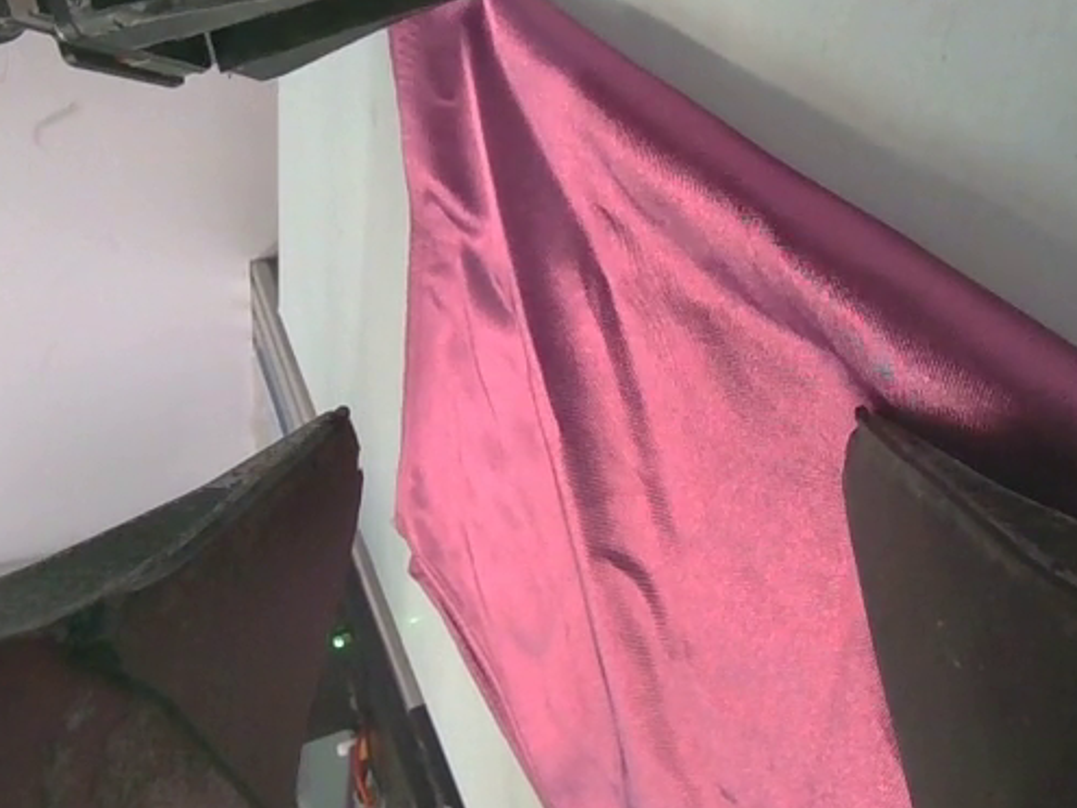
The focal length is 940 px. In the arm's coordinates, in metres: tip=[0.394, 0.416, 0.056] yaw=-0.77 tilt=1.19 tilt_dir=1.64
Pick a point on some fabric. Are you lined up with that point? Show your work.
Fabric: at (669, 308)
Spot straight below the gripper: (787, 393)
Error right in the picture ≈ -0.039 m
Error up in the picture ≈ 0.008 m
Picture right, in the arm's axes = (cos(yaw), sin(yaw)) = (cos(-0.77), sin(-0.77)) = (0.718, -0.696)
Picture up, in the arm's axes = (-sin(yaw), cos(yaw)) = (0.696, 0.718)
Move = error right · picture right + error up · picture up = -0.039 · (0.718, -0.696) + 0.008 · (0.696, 0.718) = (-0.022, 0.033) m
Target = tip + move = (0.394, 0.416) + (-0.022, 0.033) = (0.372, 0.449) m
Distance to move = √((-0.022)² + 0.033²) = 0.040 m
Lined up (within 0.02 m)? 0.040 ≥ 0.02, so no
